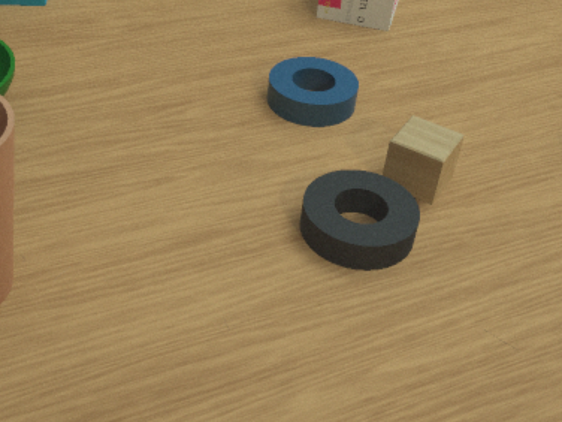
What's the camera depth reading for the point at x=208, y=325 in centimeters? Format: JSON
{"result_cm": 42.7}
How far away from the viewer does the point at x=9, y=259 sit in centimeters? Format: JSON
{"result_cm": 41.4}
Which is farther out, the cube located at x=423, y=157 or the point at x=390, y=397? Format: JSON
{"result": "cube located at x=423, y=157"}
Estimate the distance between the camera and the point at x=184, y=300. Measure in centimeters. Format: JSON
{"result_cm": 43.9}
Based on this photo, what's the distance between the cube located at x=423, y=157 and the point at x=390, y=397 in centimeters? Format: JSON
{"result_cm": 16.0}
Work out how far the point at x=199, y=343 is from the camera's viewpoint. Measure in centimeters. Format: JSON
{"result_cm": 41.7}
